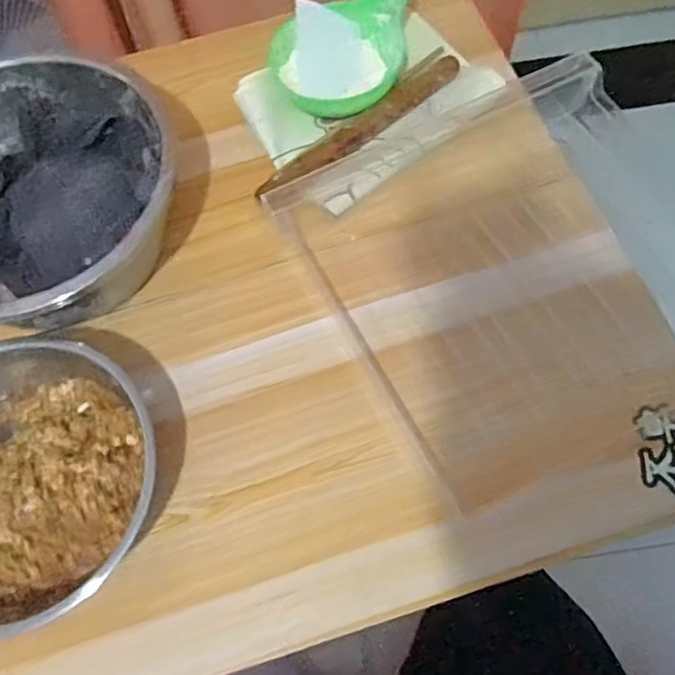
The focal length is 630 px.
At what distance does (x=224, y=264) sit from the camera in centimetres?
65.7

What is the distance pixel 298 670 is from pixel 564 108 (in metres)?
0.832

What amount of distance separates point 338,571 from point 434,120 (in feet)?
1.555

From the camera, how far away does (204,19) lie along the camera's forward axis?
1.101 meters

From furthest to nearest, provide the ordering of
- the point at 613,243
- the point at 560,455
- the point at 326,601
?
the point at 613,243 > the point at 560,455 > the point at 326,601

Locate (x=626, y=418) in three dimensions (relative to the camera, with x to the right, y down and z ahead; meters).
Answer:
(0.261, 0.073, 0.577)

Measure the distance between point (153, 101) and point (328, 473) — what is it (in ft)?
1.234

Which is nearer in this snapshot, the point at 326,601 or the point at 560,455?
the point at 326,601

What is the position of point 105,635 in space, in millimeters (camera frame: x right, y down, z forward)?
(-190, 244, 514)

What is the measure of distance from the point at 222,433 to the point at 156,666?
0.196m

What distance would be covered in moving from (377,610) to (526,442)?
0.195 meters

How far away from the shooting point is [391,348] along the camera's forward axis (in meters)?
0.603

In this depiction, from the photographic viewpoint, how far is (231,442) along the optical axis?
58.1 centimetres

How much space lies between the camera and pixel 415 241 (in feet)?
2.106

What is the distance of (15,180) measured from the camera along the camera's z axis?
66.8cm

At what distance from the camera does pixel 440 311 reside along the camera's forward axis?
0.611m

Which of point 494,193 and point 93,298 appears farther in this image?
point 494,193

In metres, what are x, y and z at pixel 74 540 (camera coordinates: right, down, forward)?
(-0.217, 0.168, 0.518)

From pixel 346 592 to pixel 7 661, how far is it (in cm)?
28.0

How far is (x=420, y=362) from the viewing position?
0.597m

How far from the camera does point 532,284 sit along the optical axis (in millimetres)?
614

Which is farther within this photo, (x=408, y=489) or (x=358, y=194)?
(x=358, y=194)

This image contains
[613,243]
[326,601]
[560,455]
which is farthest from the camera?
[613,243]
